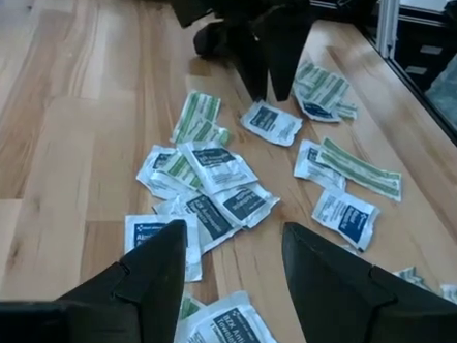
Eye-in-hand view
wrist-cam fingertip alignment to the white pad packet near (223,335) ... 0.1 inches to the left, 3.9 inches down.
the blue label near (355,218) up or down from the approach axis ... Down.
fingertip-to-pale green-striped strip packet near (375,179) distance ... 10.3 inches.
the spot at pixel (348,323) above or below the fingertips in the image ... Below.
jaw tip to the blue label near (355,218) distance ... 8.2 inches.
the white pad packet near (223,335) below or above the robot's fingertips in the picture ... Below.
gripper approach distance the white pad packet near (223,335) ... 2.4 inches.
